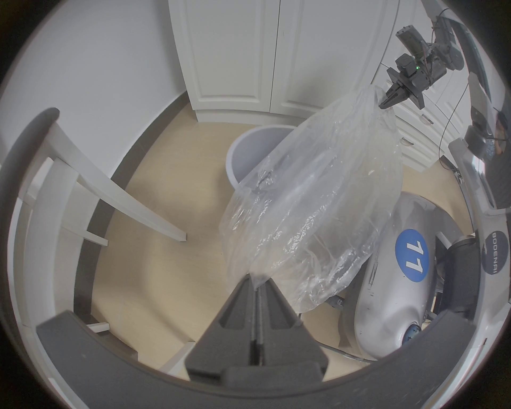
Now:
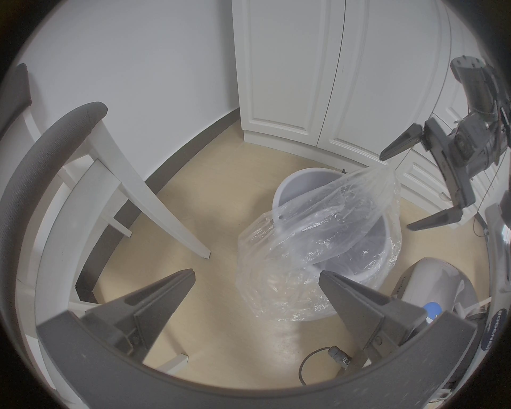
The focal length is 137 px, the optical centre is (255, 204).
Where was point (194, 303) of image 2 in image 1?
[185, 287]
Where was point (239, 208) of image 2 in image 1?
[204, 185]
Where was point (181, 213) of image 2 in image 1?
[150, 206]
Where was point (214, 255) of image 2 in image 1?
[191, 236]
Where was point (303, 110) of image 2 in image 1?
[249, 78]
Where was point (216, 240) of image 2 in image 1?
[189, 221]
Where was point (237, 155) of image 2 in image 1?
[193, 137]
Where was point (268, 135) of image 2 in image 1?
[220, 110]
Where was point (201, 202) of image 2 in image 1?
[167, 190]
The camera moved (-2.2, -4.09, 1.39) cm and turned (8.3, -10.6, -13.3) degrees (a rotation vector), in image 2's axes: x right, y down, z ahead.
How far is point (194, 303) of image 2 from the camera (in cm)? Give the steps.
Same point in image 1: (185, 287)
Lens distortion: too large to triangulate
Depth ≈ 32.3 cm
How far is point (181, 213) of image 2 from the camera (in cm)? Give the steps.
Same point in image 1: (150, 206)
Lens distortion: too large to triangulate
Depth ≈ 49.6 cm
